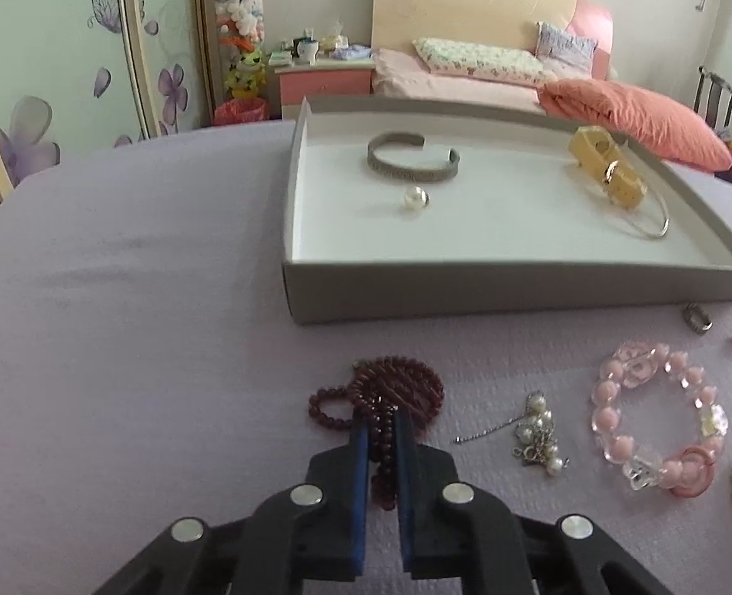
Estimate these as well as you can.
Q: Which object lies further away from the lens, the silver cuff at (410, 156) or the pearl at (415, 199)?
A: the silver cuff
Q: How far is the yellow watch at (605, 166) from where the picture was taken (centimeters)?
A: 25.1 centimeters
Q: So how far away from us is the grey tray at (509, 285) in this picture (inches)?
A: 6.2 inches
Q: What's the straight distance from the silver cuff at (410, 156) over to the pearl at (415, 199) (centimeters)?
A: 7.3 centimeters
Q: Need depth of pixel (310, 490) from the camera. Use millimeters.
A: 71 millimeters
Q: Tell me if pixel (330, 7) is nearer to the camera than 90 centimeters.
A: nope
